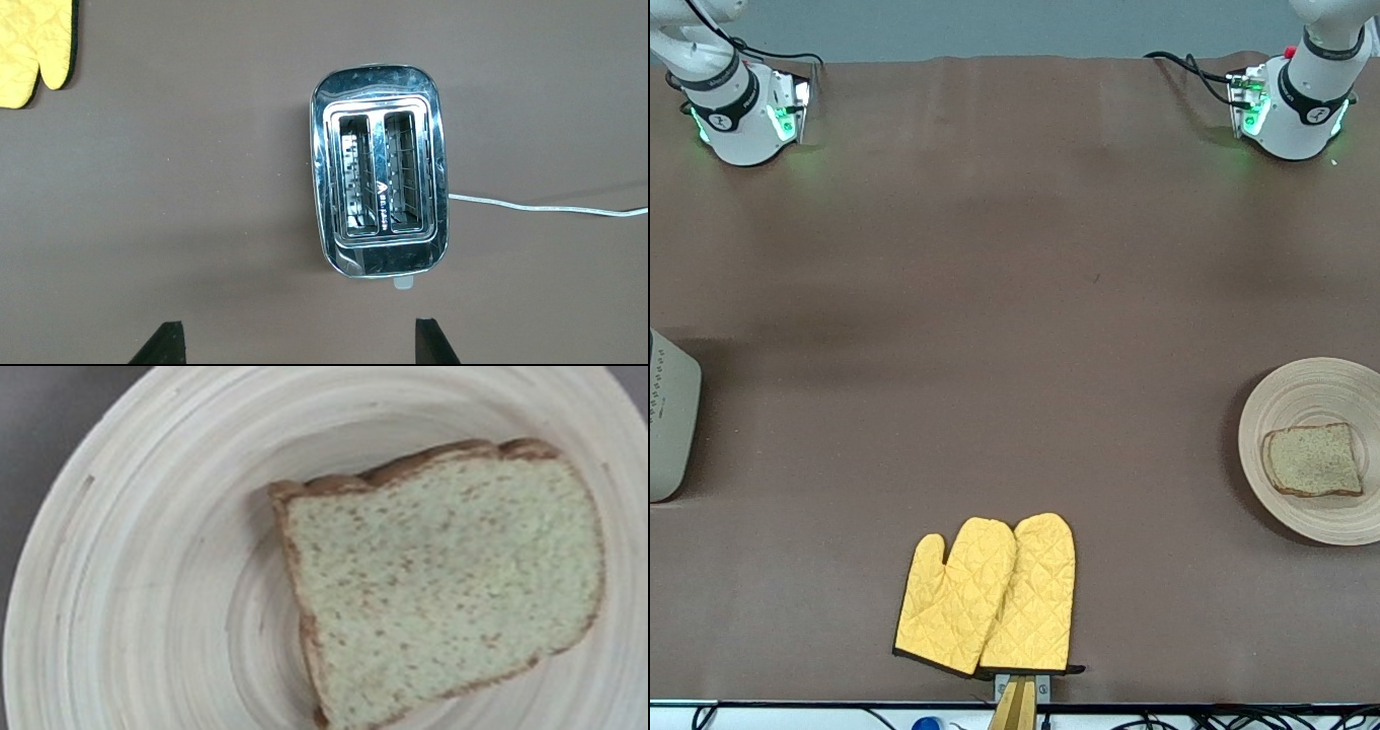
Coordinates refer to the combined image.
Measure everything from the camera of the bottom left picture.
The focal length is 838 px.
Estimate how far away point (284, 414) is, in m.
0.334
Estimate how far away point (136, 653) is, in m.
0.326
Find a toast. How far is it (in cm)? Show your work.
Pixel: (442, 584)
Edges: (299, 615), (602, 547)
Span in the image = √((602 − 299)² + (615 − 547)²) = 311 px
Real span ≈ 13.9 cm
Depth = focal length × real span ÷ span in the image = 838 × 13.9 ÷ 311 = 37.5 cm
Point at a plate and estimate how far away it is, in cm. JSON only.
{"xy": [173, 666], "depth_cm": 33.7}
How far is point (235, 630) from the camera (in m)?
0.351
